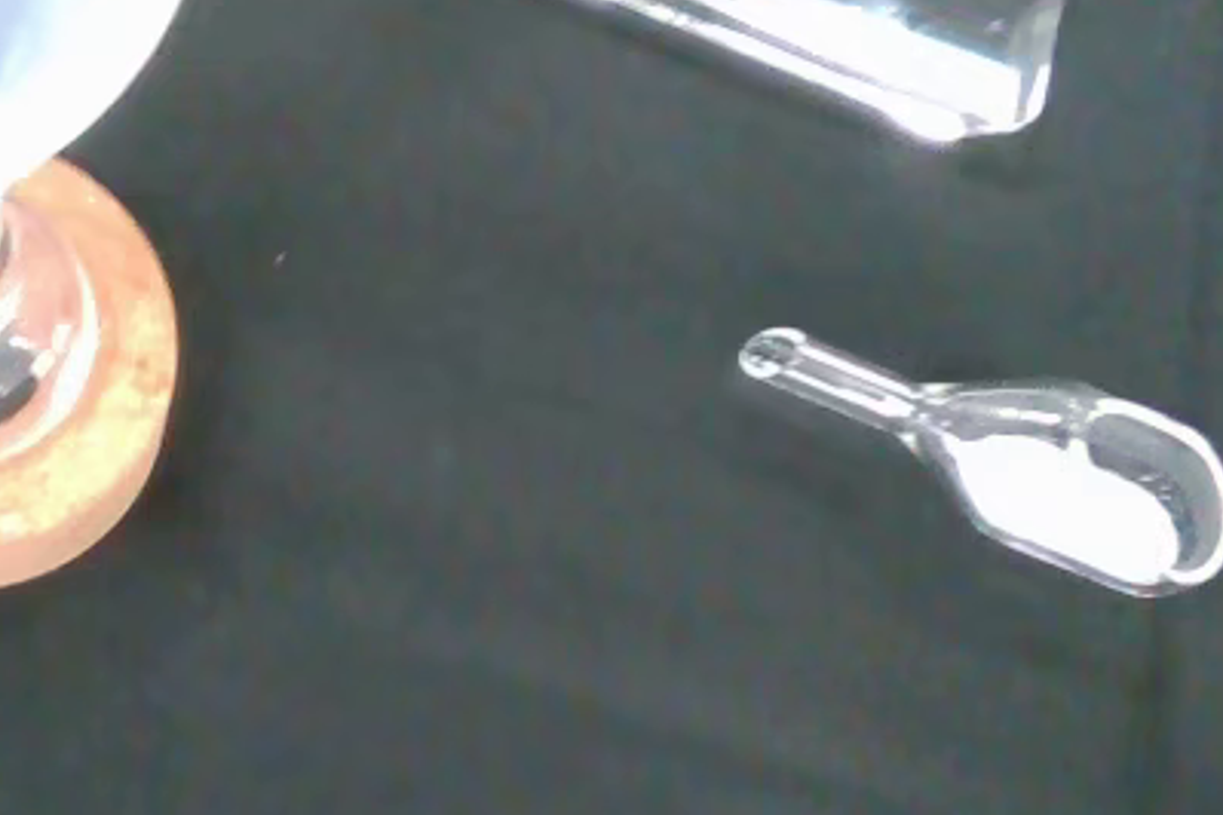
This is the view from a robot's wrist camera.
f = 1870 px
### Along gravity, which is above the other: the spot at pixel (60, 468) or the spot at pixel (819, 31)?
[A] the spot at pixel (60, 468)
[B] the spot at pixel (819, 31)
A

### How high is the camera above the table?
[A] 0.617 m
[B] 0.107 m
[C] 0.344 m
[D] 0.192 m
C

